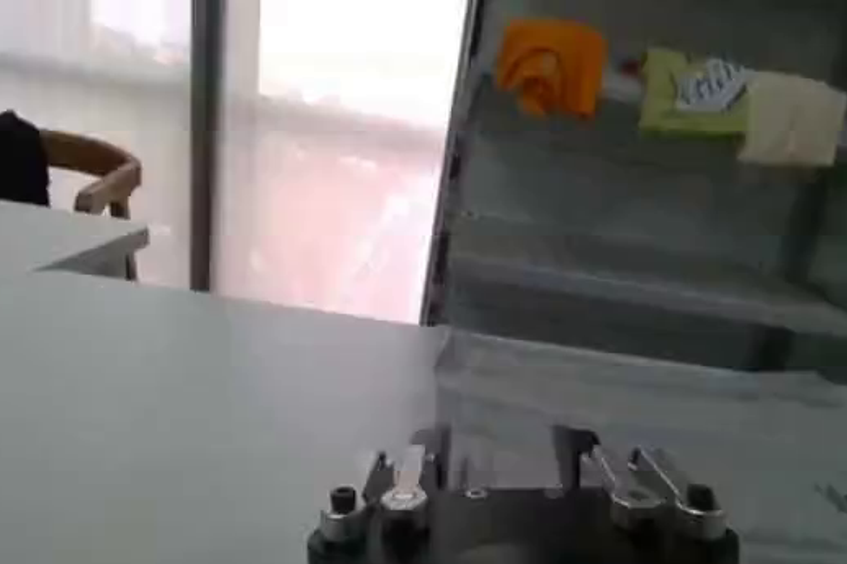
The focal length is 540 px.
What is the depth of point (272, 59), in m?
1.473
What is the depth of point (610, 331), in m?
1.459
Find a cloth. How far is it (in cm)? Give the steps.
Location: (553, 53)
Edges: (498, 62), (601, 74)
Size in the image = √((601 − 498)² + (74 − 62)²) = 104 px
Physical size ≈ 17.8 cm
Distance = focal length × physical size / size in the image = 540 × 17.8 / 104 = 92.4 cm
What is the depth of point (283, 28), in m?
1.448
